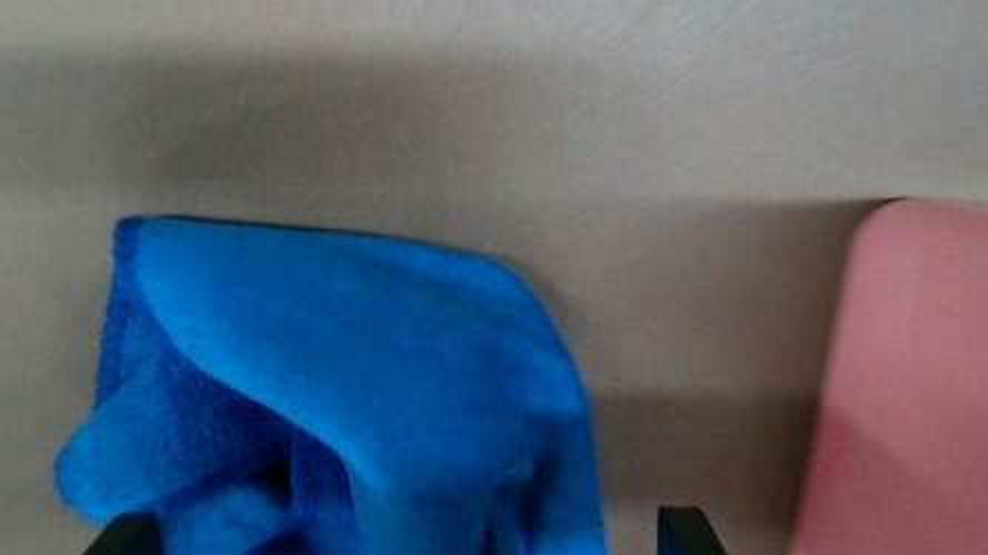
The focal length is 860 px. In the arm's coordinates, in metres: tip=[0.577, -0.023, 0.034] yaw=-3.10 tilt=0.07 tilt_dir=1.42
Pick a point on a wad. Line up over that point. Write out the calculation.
Wad: pixel (351, 458)
Spot straight below the gripper: (410, 527)
Gap right in the picture ≈ -0.010 m
Gap up in the picture ≈ 0.013 m
Picture right, in the arm's axes = (cos(yaw), sin(yaw)) = (cos(-3.10), sin(-3.10)) = (-0.999, -0.042)
Picture up, in the arm's axes = (-sin(yaw), cos(yaw)) = (0.042, -0.999)
Move = gap right · picture right + gap up · picture up = -0.010 · (-0.999, -0.042) + 0.013 · (0.042, -0.999) = (0.011, -0.013) m
New position = tip + move = (0.577, -0.023) + (0.011, -0.013) = (0.588, -0.036) m
Length of the move = √(0.011² + (-0.013)²) = 0.017 m
Lined up before moving (within 0.02 m)? 0.017 < 0.02, so yes
